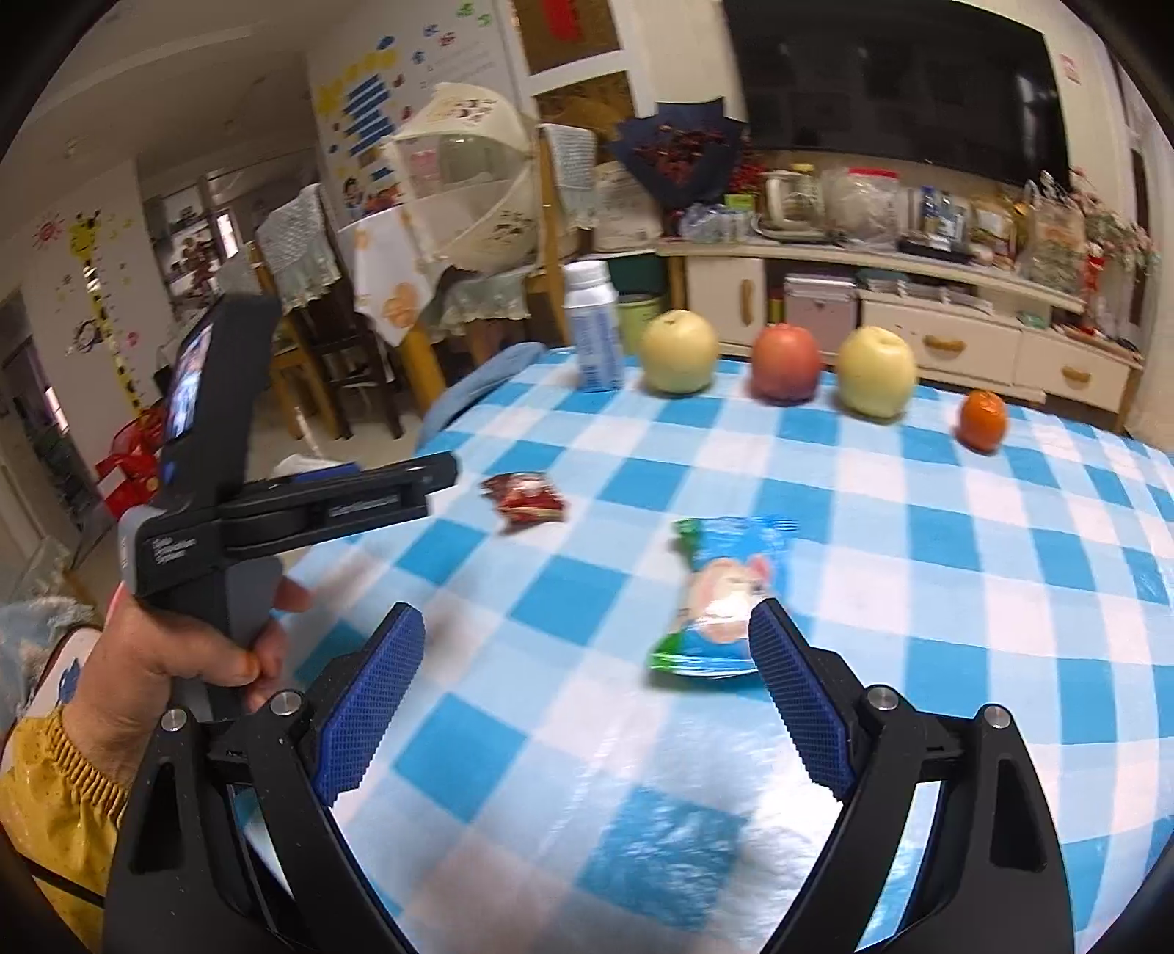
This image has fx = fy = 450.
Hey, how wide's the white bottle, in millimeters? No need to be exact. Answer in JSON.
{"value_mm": 48}
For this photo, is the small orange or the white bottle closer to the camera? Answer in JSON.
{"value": "small orange"}
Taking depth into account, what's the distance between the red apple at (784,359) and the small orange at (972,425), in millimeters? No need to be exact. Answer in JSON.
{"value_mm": 185}
